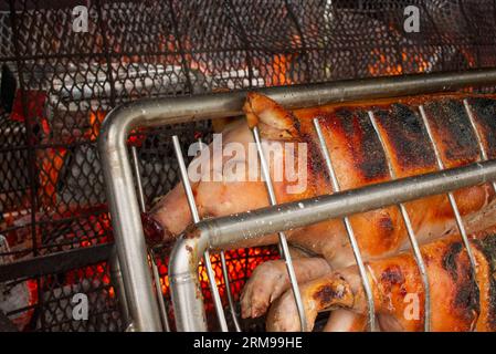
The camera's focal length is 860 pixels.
the metal rod at (410, 232) breadth (meters): 0.01
